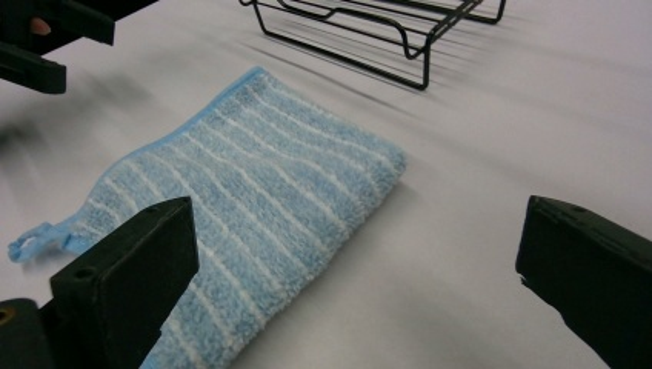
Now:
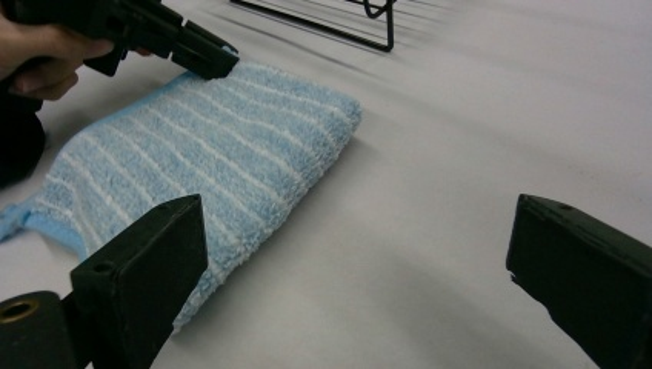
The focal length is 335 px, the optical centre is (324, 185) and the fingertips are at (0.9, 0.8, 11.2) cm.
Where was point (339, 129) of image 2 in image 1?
[386, 180]
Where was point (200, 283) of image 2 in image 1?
[241, 328]
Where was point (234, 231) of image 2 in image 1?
[278, 276]
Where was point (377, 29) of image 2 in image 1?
[411, 67]
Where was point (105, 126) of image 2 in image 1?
[147, 154]
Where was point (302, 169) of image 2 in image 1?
[346, 218]
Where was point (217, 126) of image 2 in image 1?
[259, 160]
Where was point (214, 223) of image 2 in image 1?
[258, 267]
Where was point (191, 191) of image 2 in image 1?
[233, 227]
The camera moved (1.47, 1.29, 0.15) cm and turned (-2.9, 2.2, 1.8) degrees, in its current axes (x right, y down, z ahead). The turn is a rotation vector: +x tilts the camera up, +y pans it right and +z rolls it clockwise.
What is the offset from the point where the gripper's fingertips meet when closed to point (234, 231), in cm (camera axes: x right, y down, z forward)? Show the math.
Same point in image 1: (278, 276)
Lens distortion: small
With the camera's turn undone = (278, 276) rotated by (2.9, -2.2, -1.8) degrees = (268, 260)
Parallax in x = 268 − 234 = 34 px
Pixels from centre = 268 − 324 = -56 px
Depth = (focal length × move right − pixels from centre × move ahead) / parallax = (335 × 1.47 − (-56) × 0.15) / 34 = (492.45 − (-8.4)) / 34 = 500.85 / 34 = 14.7 cm
Right of the camera = (x − centre x) × depth / focal length = (234 − 324) × 14.7 / 335 = -3.9 cm
Down from the camera = (y − centre y) × depth / focal length = (231 − 185) × 14.7 / 335 = 2.0 cm
From the fingertips = (right, down, depth) − fingertips = (-3.9, 2.0, 14.7) − (0.9, 0.8, 11.2) = (-4.8, 1.2, 3.5) cm
If I closed now, would that point be between the fingertips? no
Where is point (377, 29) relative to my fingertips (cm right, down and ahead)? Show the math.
Same point in image 1: (411, 67)
Lens distortion: small
With the camera's turn undone = (411, 67) rotated by (2.9, -2.2, -1.8) degrees = (395, 46)
Parallax in x = 395 − 377 = 18 px
Pixels from centre = 395 − 324 = 71 px
Depth = (focal length × move right − pixels from centre × move ahead) / parallax = (335 × 1.47 − 71 × 0.15) / 18 = (492.45 − 10.65) / 18 = 481.8 / 18 = 26.8 cm
Right of the camera = (x − centre x) × depth / focal length = (377 − 324) × 26.8 / 335 = 4.2 cm
Down from the camera = (y − centre y) × depth / focal length = (29 − 185) × 26.8 / 335 = -12.5 cm
From the fingertips = (right, down, depth) − fingertips = (4.2, -12.5, 26.8) − (0.9, 0.8, 11.2) = (3.3, -13.3, 15.6) cm
If I closed now, would that point be between the fingertips? no
